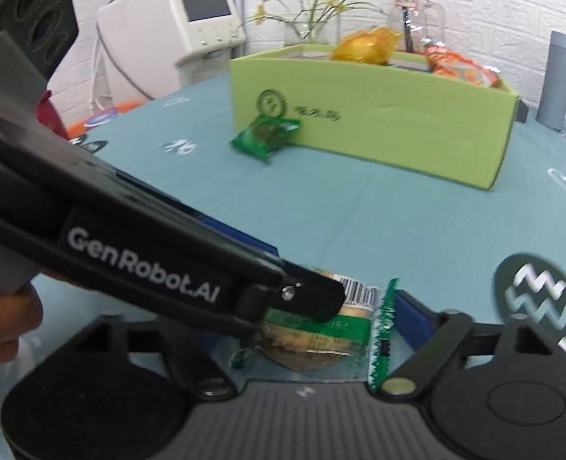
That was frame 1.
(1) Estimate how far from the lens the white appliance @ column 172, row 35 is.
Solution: About 24.7 inches
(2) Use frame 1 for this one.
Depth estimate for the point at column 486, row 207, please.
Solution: About 8.5 inches
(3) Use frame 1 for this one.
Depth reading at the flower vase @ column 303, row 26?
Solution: About 22.9 inches
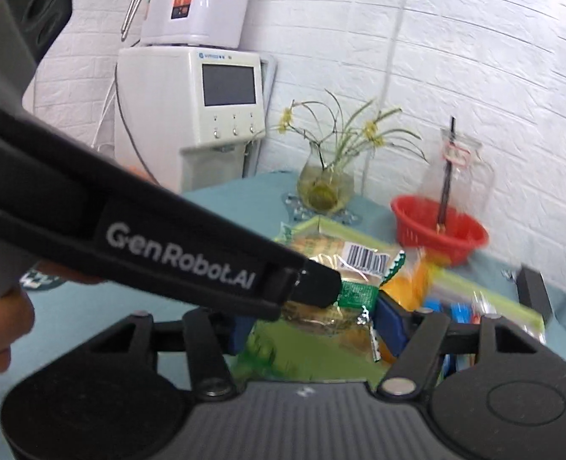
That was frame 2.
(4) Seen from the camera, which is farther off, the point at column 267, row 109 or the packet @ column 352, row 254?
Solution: The point at column 267, row 109
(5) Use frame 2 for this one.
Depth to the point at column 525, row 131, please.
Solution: About 16.9 inches
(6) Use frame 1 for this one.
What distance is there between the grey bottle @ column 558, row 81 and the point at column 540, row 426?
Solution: About 24.0 inches
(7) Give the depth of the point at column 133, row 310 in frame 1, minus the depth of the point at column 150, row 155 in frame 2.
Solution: -22.7 inches
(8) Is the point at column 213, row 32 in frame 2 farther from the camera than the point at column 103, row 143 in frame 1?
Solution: Yes
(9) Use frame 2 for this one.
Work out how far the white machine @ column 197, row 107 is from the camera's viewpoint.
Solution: About 23.7 inches
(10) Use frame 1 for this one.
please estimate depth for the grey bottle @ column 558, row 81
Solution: About 13.5 inches
